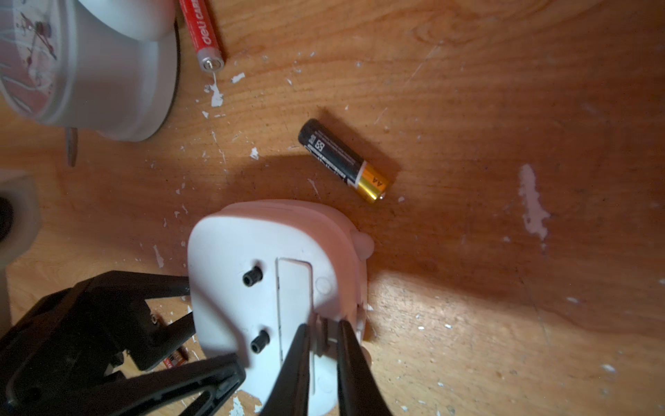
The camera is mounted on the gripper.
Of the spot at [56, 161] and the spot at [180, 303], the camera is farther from the spot at [56, 161].
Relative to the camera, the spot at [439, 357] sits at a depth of twelve centimetres.
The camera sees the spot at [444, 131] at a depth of ten centimetres.
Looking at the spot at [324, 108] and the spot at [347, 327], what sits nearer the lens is the spot at [347, 327].
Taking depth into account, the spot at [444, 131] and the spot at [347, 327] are nine centimetres apart.
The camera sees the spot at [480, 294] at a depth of eleven centimetres.
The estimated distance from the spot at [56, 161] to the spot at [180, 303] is twenty-one centimetres.
